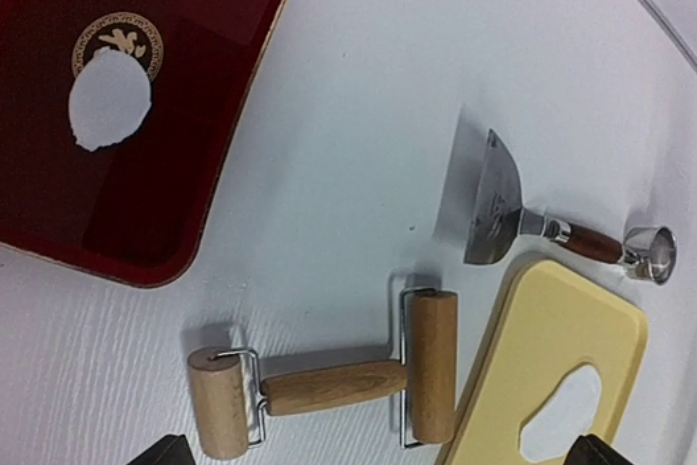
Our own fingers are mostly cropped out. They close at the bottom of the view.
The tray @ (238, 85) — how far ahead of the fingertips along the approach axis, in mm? About 194 mm along the axis.
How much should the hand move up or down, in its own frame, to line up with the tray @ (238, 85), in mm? It's 61 mm up.
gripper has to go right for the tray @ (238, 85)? no
